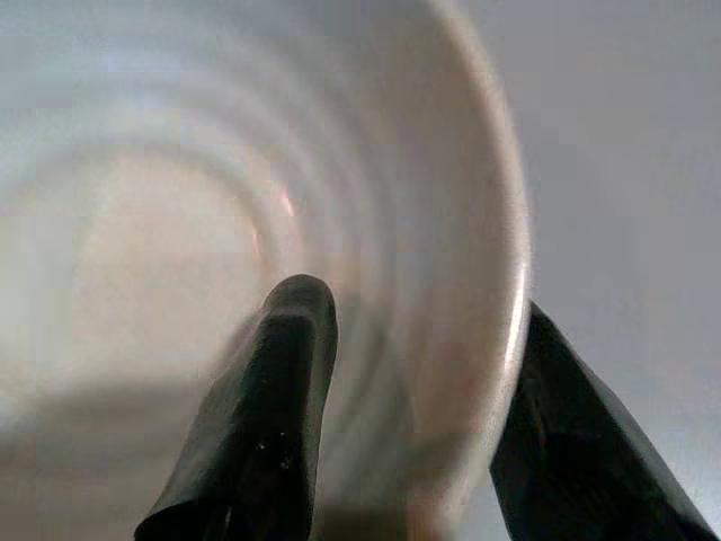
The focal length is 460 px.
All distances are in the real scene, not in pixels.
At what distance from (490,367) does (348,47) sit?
79 millimetres

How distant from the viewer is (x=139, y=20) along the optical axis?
4.62 inches

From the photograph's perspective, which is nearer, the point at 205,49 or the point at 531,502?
the point at 531,502

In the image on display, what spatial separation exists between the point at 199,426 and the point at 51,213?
9.2cm

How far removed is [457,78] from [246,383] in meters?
0.068

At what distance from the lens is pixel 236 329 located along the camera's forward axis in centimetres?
11.8

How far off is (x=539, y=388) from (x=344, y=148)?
0.252 ft

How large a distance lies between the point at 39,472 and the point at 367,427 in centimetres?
7.8

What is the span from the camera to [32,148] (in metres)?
0.120

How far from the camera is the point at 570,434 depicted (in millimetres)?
62

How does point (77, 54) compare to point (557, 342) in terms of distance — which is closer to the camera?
point (557, 342)

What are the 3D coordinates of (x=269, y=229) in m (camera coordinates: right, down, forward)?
(-0.025, -0.010, 0.128)

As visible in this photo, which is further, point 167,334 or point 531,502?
point 167,334

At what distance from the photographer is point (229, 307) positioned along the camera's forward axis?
121 mm

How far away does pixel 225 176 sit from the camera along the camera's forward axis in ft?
0.421

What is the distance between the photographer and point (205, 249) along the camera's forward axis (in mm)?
125

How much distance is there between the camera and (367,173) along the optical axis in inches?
4.57

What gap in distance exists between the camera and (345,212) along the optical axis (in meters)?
0.121

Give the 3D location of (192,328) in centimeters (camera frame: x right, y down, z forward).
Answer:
(-4.3, 1.7, 11.8)

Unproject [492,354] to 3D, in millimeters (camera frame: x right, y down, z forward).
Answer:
(21, 14, 71)

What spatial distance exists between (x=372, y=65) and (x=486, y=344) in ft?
0.224

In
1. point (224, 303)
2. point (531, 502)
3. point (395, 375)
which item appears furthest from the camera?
point (224, 303)

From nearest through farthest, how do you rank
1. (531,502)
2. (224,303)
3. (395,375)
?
(531,502), (395,375), (224,303)
